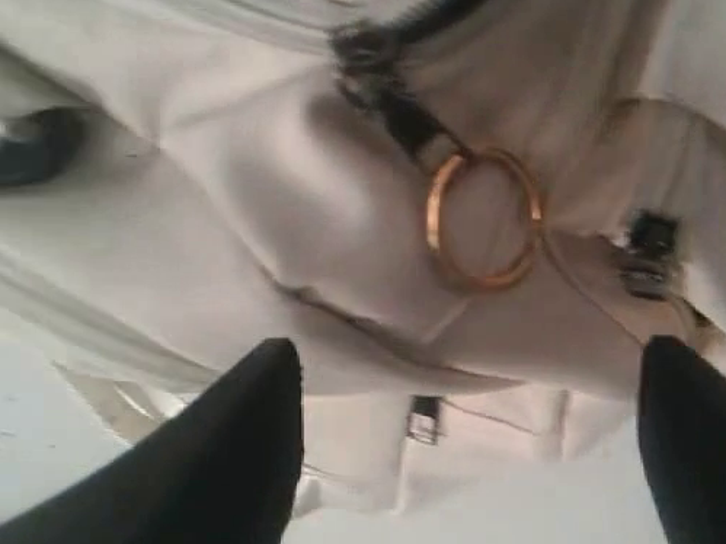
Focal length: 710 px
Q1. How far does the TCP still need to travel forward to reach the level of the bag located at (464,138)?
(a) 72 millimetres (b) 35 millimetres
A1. (b) 35 millimetres

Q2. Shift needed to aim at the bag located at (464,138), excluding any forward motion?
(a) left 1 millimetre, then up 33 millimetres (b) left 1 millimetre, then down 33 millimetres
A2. (a) left 1 millimetre, then up 33 millimetres

